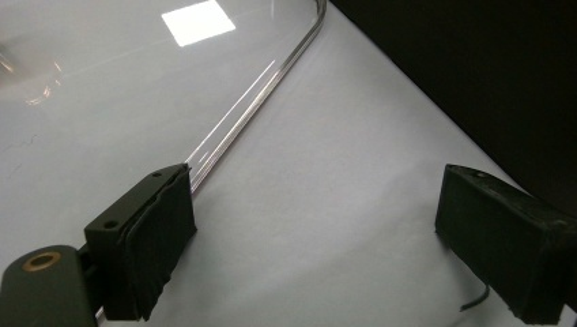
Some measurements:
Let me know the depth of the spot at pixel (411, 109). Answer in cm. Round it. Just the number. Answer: 13
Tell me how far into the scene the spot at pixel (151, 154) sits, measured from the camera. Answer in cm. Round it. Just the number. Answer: 12
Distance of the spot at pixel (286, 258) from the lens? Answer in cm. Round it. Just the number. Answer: 10
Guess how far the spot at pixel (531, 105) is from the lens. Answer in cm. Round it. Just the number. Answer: 9
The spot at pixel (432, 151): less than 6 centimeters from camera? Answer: No.
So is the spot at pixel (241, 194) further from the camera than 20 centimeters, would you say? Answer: No.
